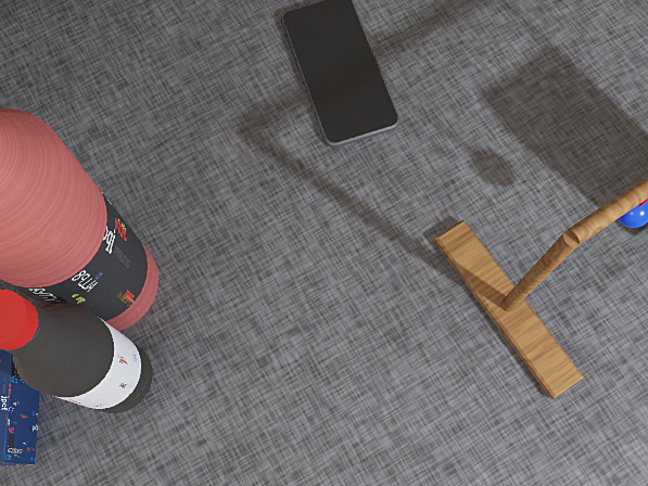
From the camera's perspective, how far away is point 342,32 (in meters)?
0.708

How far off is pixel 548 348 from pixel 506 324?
3.8cm

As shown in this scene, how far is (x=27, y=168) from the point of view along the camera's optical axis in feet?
1.311

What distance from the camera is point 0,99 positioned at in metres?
0.701

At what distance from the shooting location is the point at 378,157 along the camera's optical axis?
0.678 m

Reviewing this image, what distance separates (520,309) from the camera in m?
0.622

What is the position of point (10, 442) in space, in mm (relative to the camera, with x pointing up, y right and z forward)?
(-147, -231, 556)

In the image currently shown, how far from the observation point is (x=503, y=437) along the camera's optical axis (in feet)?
1.979

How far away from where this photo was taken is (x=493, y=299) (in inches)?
24.61

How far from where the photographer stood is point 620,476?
593 mm

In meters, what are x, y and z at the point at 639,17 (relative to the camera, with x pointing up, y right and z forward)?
(0.212, 0.298, 0.719)

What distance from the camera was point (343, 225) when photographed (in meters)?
0.659

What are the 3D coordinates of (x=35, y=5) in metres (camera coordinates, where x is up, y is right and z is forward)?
(0.231, -0.281, 0.731)

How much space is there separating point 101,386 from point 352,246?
9.59 inches

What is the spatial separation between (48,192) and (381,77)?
36.9cm
